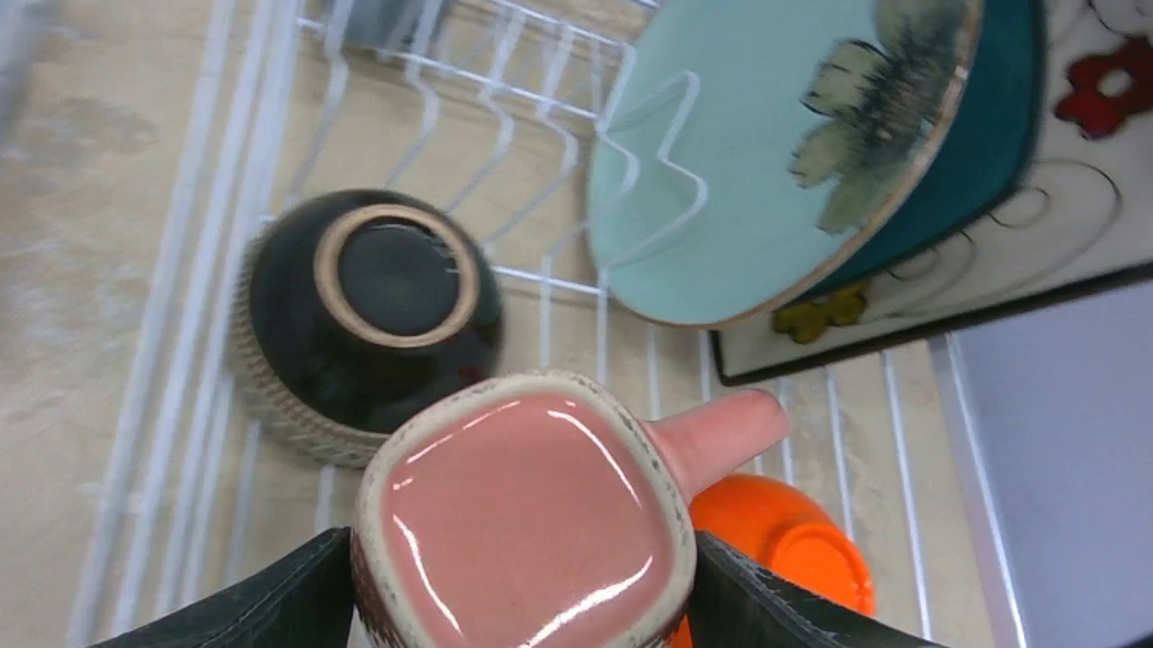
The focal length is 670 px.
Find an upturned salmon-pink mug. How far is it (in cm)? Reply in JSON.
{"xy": [530, 538], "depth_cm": 10.6}
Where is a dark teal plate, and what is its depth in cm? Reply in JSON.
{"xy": [998, 123], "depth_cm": 22.0}
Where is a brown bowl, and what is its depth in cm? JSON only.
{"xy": [369, 315], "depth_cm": 21.7}
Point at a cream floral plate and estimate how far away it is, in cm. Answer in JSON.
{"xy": [1083, 169], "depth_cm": 25.0}
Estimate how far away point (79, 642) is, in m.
0.232
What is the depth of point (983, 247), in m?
0.268
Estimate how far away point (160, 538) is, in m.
0.252
